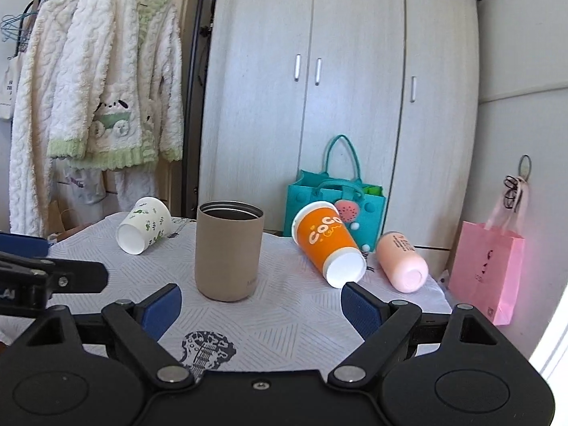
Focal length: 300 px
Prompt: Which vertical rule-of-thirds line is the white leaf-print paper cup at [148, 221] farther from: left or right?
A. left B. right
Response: B. right

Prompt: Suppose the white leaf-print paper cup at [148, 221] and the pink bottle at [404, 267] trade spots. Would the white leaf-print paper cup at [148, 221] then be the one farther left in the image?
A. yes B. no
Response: B. no

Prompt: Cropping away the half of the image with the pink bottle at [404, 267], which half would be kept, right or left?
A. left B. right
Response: A. left

